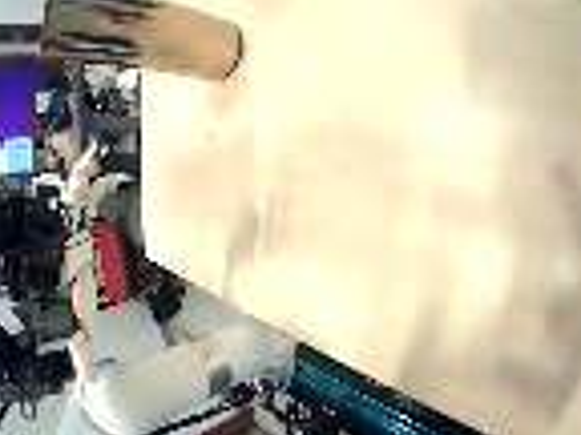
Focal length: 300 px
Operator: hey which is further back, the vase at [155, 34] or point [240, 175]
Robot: point [240, 175]
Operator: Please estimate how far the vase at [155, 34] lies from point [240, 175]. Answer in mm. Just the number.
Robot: 237
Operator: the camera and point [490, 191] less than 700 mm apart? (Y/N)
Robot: Y
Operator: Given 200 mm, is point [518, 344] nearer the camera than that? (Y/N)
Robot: N
